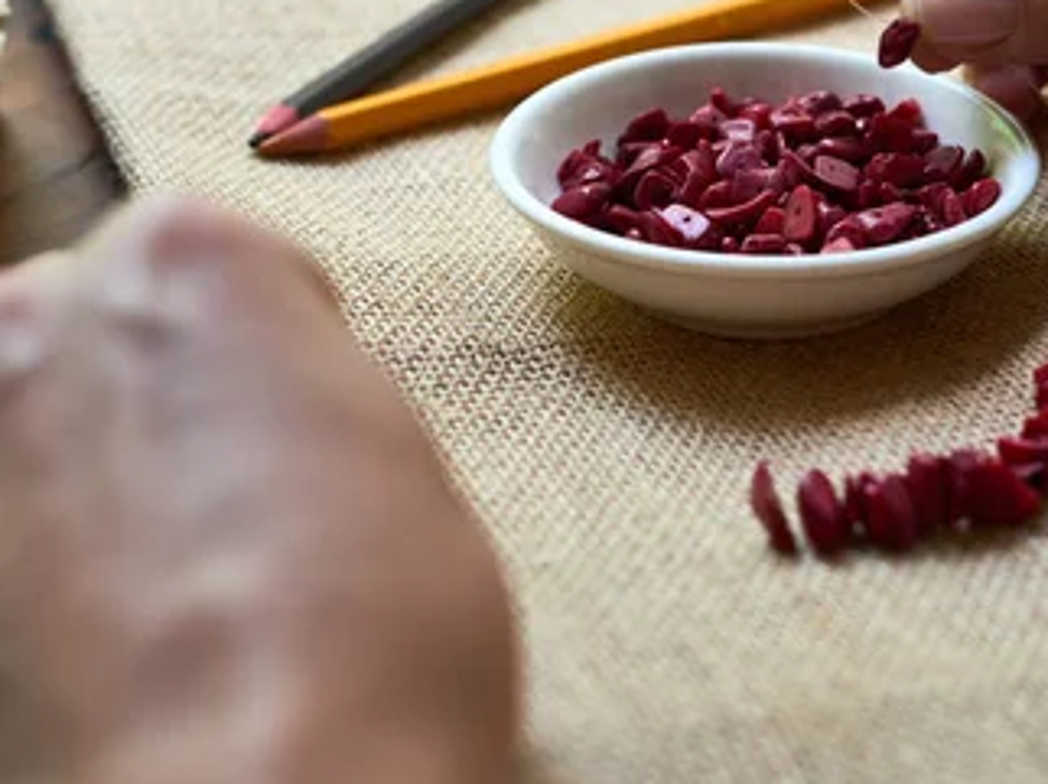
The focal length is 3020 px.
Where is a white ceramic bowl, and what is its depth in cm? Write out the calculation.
Location: (753, 278)
Edges: (493, 167), (1026, 200)
Span in pixels = sqrt((1026 - 493)^2 + (200 - 167)^2) = 534 px
Actual span: about 8.8 cm
Depth = focal length * actual span / span in pixels = 3020 * 8.8 / 534 = 49.8 cm
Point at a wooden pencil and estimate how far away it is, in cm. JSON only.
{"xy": [580, 53], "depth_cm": 59.7}
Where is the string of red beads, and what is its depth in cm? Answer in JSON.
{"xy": [955, 473], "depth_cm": 45.9}
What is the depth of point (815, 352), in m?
0.503
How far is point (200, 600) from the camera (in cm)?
37.3
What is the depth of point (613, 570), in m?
0.452
